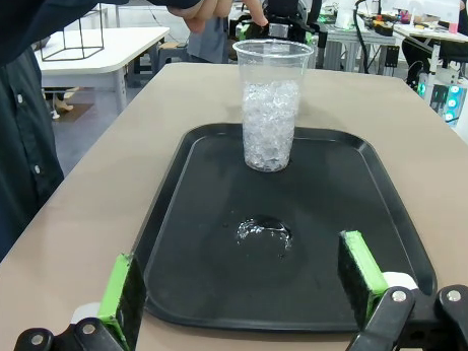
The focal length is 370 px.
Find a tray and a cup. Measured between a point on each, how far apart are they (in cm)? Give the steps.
Tray: pixel (237, 247), depth: about 33.0 cm
Cup: pixel (273, 66), depth: about 37.5 cm
Gap in the image plane: about 17.9 cm
Depth gap = 37.5 - 33.0 = 4.5 cm
Straight-line distance = sqrt(gap in the image plane^2 + depth gap^2) = sqrt(17.9^2 + 4.5^2) = 18.5 cm
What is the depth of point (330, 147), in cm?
50.9
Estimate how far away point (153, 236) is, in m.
0.34
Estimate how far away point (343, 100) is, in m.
0.69
